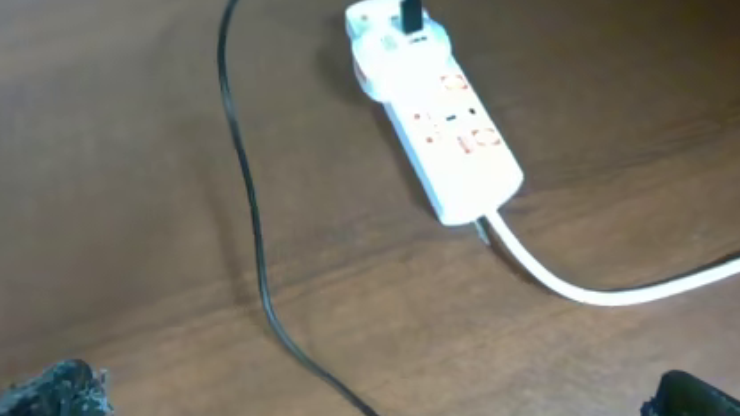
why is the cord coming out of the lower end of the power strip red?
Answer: It isn't red, the cord coming out of that end is white.
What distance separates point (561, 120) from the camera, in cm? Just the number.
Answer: 45.2
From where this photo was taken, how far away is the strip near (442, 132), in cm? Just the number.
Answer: 41.5
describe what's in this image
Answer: A white power strip with a white plug in it lies on a brown wood-look surface, with a black cable to its left and dark gripper tips at the bottom corners.
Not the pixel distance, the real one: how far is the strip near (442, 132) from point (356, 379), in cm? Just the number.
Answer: 18.0
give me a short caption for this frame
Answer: Power strip and cables on brown surface
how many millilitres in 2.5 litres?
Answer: 2.5 litres is 2500 millilitres.
